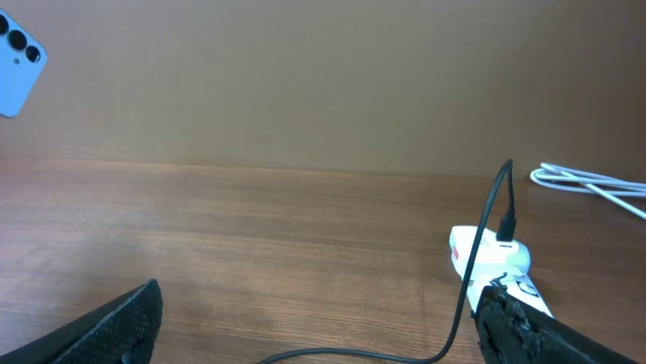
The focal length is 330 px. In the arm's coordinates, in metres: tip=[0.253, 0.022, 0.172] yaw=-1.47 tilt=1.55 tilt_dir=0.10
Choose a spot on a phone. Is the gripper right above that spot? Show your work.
Phone: pixel (23, 54)
Spot straight below the gripper: below the picture
Error right in the picture: about -0.238 m
Error up in the picture: about 0.204 m
Picture right, in the arm's axes = (cos(yaw), sin(yaw)) = (cos(-1.47), sin(-1.47)) = (0.101, -0.995)
Picture up, in the arm's axes = (-sin(yaw), cos(yaw)) = (0.995, 0.101)
Move = error right * picture right + error up * picture up = -0.238 * (0.101, -0.995) + 0.204 * (0.995, 0.101) = (0.179, 0.257) m
Target = tip + move = (0.253, 0.022) + (0.179, 0.257) = (0.432, 0.279) m
Distance to move = sqrt(0.179^2 + 0.257^2) = 0.313 m
Lined up (within 0.02 m)? 0.313 >= 0.02, so no
